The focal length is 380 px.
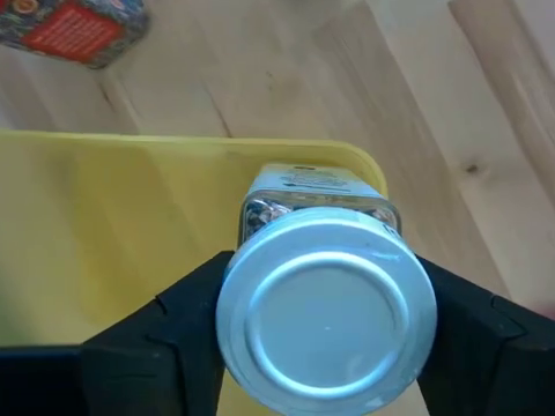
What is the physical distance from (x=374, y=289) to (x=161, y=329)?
4.2cm

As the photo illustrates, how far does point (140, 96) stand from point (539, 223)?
21.0cm

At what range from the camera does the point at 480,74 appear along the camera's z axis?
0.17 m

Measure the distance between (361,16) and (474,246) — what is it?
122mm

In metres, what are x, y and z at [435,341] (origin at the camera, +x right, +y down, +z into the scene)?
(0.033, 0.028, 0.079)

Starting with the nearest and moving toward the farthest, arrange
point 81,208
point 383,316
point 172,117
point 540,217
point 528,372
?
point 528,372 → point 383,316 → point 540,217 → point 172,117 → point 81,208

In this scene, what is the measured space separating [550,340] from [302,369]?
0.151 feet

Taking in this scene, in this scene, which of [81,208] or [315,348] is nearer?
[315,348]

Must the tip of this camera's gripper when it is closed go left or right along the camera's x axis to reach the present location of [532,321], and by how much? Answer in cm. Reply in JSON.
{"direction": "right", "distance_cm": 3.1}

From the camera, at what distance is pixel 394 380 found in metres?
0.08

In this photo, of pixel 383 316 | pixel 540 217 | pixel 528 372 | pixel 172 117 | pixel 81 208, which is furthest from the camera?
pixel 81 208

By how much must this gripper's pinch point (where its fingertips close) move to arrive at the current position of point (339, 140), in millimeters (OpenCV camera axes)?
(18, -51, 76)

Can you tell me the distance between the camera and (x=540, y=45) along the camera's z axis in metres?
0.16

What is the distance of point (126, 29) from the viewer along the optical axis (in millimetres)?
181

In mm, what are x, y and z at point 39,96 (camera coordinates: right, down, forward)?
(-136, -64, 215)

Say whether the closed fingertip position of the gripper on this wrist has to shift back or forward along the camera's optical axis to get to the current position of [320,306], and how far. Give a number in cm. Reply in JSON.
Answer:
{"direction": "back", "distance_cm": 3.1}

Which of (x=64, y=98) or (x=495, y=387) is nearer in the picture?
(x=495, y=387)

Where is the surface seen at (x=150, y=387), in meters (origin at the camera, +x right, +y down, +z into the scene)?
(-0.017, 0.024, 0.051)

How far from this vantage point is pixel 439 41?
168mm

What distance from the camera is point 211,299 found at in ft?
0.25

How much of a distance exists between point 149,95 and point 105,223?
7.9 cm

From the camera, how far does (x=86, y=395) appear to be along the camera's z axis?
0.04 m

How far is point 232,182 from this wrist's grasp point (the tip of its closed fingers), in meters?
0.10

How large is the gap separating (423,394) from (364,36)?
15.3 centimetres

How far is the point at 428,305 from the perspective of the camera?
77 millimetres

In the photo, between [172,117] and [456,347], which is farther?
[172,117]

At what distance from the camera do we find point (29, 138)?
219mm
